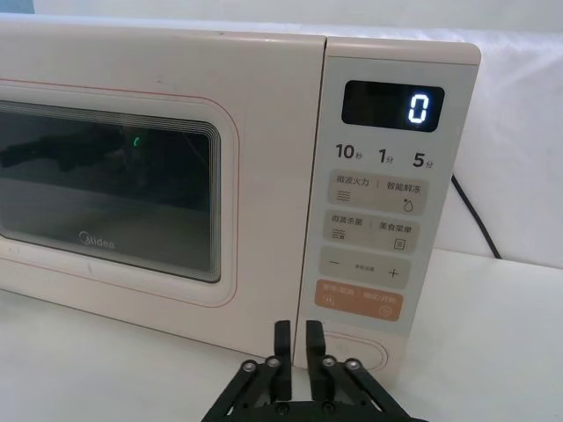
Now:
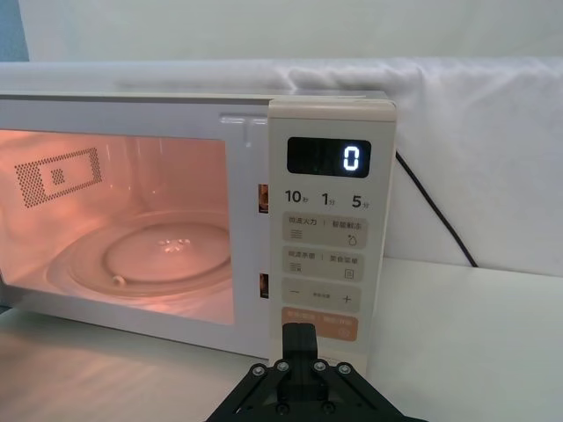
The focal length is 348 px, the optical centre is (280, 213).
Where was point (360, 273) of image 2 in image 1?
[412, 244]
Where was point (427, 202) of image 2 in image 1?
[455, 187]
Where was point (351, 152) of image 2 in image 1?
[419, 101]
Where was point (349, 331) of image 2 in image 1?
[391, 310]
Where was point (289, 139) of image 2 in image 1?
[348, 83]
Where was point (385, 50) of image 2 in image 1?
[419, 25]
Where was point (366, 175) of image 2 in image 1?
[434, 129]
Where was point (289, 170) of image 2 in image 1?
[344, 121]
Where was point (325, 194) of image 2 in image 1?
[382, 150]
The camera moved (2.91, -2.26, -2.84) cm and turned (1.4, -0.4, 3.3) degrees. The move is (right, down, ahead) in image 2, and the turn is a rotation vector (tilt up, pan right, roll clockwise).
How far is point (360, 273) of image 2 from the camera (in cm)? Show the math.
Same point in image 1: (412, 244)
Lens distortion: small
Corrected for the turn = (412, 244) rotated by (-1.4, 0.4, -3.3) degrees = (417, 245)
Shift in x = 417 − 360 = 57 px
Pixels from centre = 417 − 280 = 137 px
Depth = (focal length × move right − pixels from centre × move ahead) / shift = (348 × 2.91 − 137 × (-2.84)) / 57 = (1012.68 − (-389.08)) / 57 = 1401.76 / 57 = 24.6 cm
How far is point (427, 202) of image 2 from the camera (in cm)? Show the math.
Same point in image 1: (455, 187)
Lens distortion: small
Corrected for the turn = (455, 187) rotated by (-1.4, 0.4, -3.3) degrees = (456, 185)
Shift in x = 456 − 427 = 29 px
Pixels from centre = 456 − 280 = 176 px
Depth = (focal length × move right − pixels from centre × move ahead) / shift = (348 × 2.91 − 176 × (-2.84)) / 29 = (1012.68 − (-499.84)) / 29 = 1512.52 / 29 = 52.2 cm
